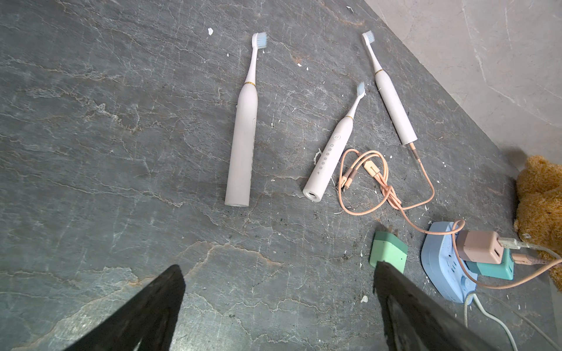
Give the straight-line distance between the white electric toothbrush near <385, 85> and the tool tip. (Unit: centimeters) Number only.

38.1

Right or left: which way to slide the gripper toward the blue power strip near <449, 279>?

right

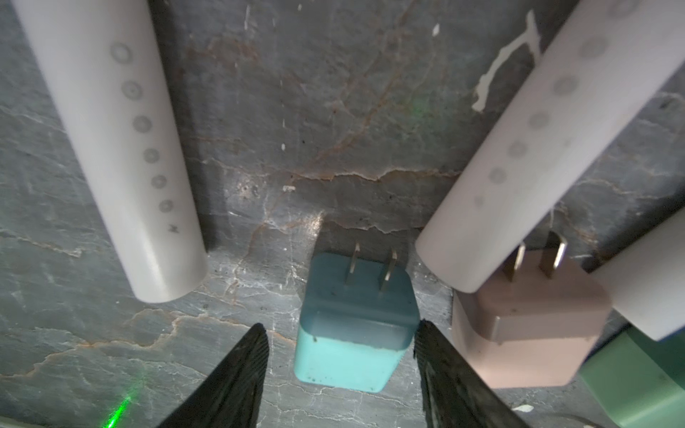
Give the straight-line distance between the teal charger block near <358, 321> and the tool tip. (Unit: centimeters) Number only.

2.1

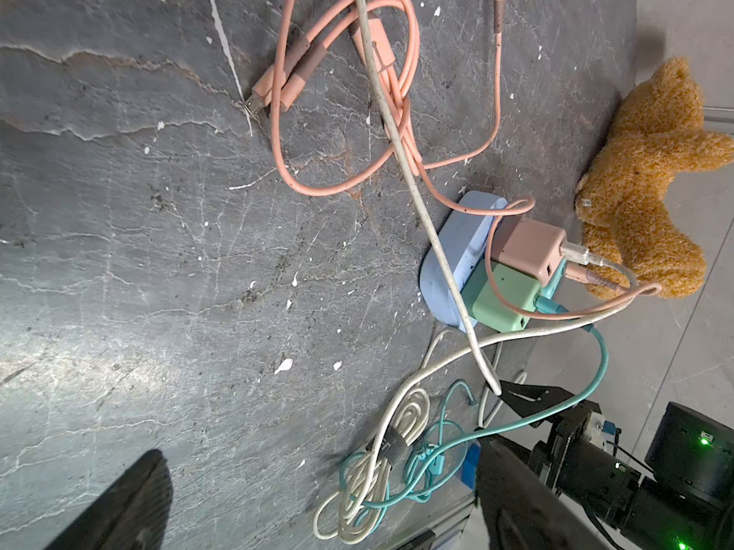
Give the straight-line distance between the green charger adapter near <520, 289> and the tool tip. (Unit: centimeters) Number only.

23.4

